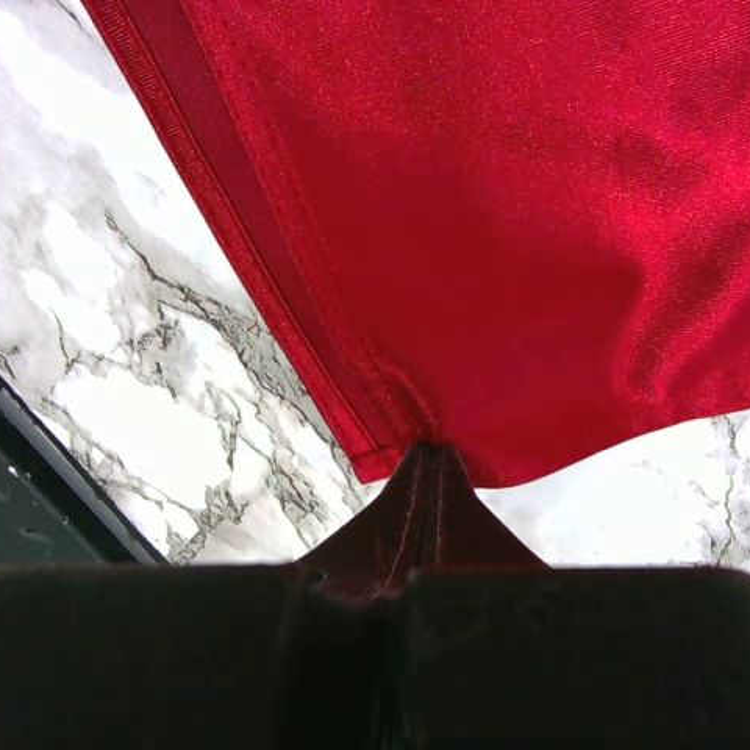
pointing line of jaws within 2.7 cm of the red fabric located at (533, 235)
Write 1 for yes and 0 for no.

0

Would a 6.5 cm advance of the TCP along its approach vector fall short of the red fabric located at (533, 235)? Write 1 for yes and 0 for no.

0

